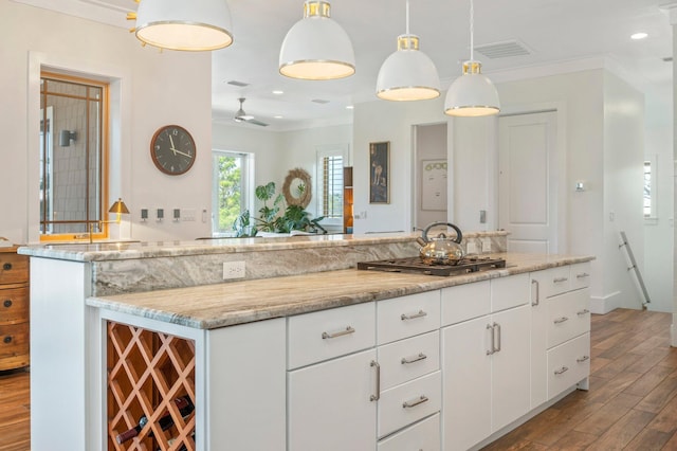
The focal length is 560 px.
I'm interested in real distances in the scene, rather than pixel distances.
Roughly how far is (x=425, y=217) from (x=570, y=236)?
274cm

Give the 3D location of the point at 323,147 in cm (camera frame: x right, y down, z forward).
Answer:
(-29, -149, 1065)

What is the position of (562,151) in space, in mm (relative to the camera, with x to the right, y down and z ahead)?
(2550, -838, 6340)

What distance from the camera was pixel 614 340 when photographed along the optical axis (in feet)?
16.6

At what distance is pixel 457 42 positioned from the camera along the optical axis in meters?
5.59

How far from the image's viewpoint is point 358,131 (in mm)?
8203

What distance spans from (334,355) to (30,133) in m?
3.36

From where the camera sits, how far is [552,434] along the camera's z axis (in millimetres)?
2930

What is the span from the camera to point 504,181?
6867mm

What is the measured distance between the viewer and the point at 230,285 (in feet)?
7.45

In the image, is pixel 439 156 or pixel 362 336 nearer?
pixel 362 336

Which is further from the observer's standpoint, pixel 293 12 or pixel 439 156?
pixel 439 156

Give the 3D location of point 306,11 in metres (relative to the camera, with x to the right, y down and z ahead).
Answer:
(-0.15, -0.97, 2.52)

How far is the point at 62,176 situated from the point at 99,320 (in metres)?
2.90

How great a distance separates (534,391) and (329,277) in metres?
1.44

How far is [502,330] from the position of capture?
2846mm

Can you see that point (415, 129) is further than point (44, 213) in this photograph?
Yes

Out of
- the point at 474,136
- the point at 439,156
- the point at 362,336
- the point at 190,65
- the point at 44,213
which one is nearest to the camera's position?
the point at 362,336

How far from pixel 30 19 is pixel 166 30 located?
2.58 m

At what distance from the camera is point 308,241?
9.09 ft

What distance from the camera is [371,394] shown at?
2.07 meters

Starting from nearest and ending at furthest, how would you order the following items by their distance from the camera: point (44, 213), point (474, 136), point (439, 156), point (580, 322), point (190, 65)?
point (580, 322), point (44, 213), point (190, 65), point (474, 136), point (439, 156)

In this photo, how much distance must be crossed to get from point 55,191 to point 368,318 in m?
3.34
